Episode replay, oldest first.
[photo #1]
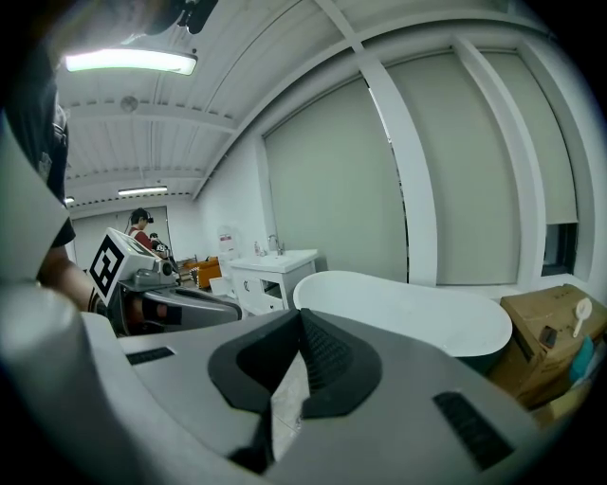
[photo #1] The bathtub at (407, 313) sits seventy-nine centimetres from the camera.
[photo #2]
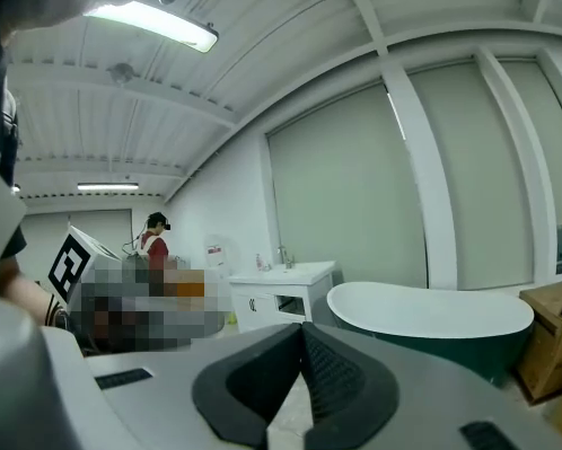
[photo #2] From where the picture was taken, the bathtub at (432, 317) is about eighty-one centimetres away.
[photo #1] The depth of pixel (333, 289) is one hundred twelve centimetres.
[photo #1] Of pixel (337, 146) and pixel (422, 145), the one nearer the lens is pixel (422, 145).
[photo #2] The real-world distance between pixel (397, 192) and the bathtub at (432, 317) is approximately one hundred five centimetres.
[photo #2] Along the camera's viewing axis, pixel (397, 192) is one hundred twenty-six centimetres out.
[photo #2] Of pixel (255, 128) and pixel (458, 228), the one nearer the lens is pixel (458, 228).
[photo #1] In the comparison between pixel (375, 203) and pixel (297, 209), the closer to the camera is pixel (375, 203).
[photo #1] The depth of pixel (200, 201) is three hundred sixty-nine centimetres.
